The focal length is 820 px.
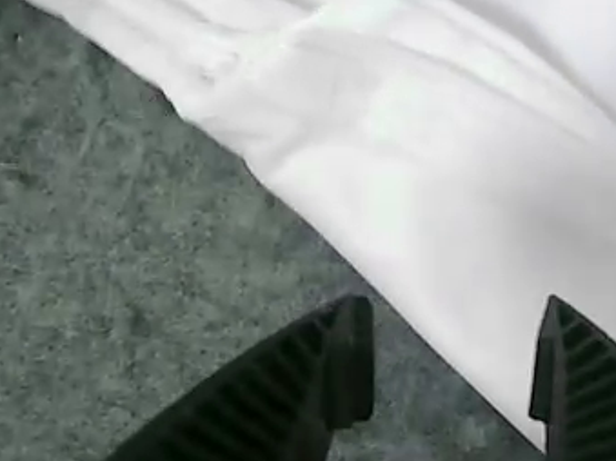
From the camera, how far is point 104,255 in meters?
0.212

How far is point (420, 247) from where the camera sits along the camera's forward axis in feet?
0.680

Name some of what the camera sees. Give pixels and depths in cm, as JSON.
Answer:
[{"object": "white shirt", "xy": [429, 62], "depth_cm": 19.4}]

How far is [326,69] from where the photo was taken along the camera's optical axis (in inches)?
7.66

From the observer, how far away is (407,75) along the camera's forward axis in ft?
0.639

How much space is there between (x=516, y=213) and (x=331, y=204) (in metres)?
0.047

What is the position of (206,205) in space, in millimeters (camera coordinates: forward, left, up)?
(209, 25, 6)

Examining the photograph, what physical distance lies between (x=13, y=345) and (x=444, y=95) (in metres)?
0.124

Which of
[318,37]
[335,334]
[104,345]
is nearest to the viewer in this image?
[335,334]

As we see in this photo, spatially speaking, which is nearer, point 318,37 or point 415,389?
point 318,37

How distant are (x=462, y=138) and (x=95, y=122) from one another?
8.8cm

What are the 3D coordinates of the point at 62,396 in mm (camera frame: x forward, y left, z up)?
(223, 61, -42)

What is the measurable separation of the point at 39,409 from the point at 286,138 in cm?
9.4

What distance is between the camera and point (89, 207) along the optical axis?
0.209 m

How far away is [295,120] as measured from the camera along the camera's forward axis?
0.655 ft

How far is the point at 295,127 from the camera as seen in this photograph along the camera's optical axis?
20.0cm

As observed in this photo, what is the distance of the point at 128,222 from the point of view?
0.210m

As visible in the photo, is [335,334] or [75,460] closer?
[335,334]
